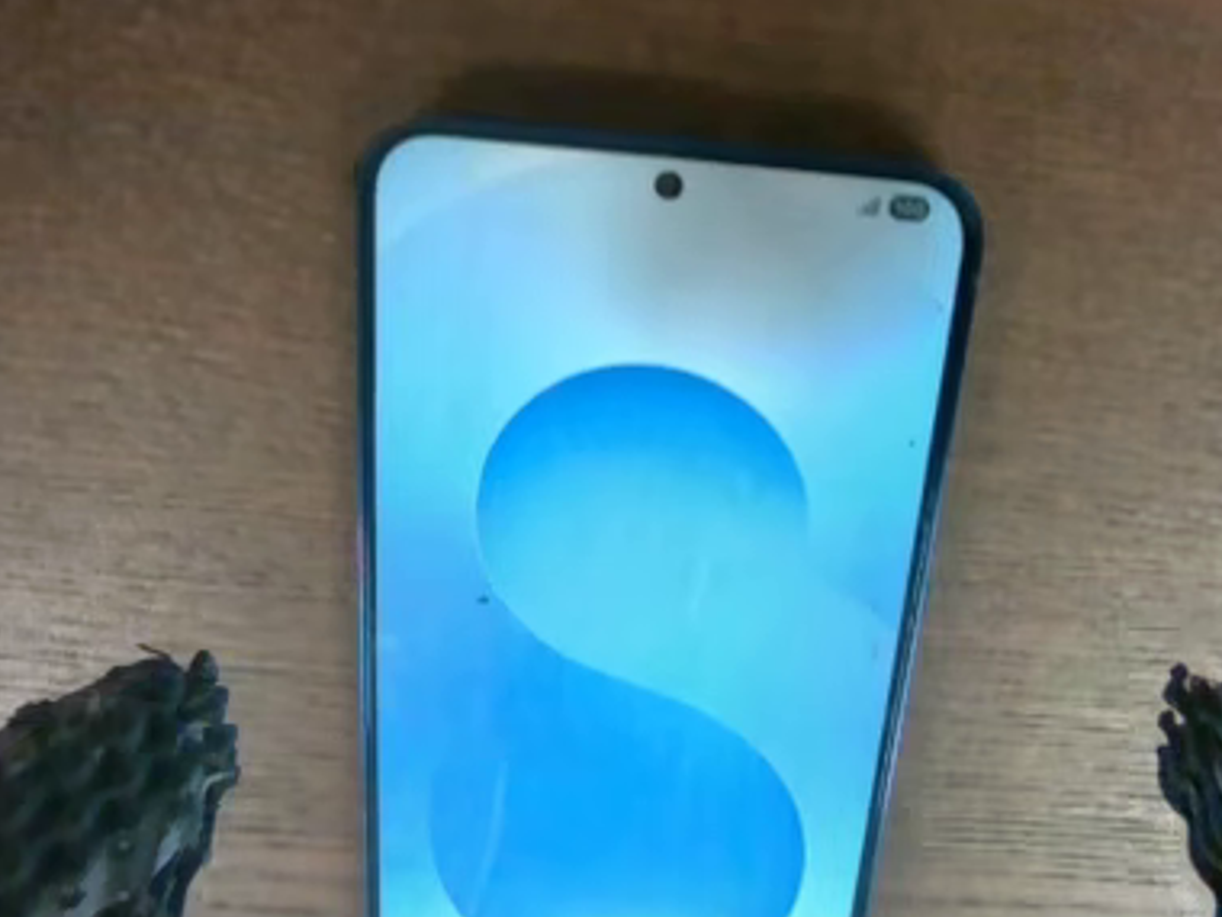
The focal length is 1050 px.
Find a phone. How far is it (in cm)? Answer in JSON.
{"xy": [664, 316], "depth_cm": 13.1}
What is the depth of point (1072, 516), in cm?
14.6
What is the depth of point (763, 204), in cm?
12.6
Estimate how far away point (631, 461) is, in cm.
13.7
